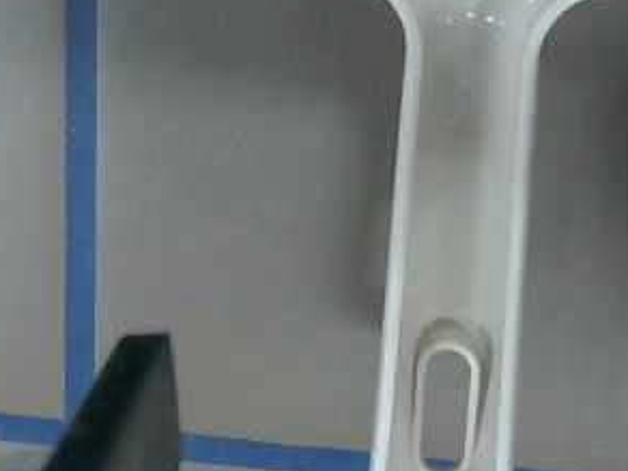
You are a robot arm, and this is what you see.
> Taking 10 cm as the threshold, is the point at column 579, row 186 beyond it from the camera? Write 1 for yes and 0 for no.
1
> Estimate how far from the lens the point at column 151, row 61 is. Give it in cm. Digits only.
30.4
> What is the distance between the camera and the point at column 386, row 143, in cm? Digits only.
29.7
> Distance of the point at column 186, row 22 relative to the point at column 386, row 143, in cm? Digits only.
7.1
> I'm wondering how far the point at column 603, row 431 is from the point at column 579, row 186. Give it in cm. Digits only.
7.5
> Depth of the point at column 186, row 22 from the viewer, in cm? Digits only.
30.0
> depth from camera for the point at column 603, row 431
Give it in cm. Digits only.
30.0
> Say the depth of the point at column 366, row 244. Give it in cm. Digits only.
30.2
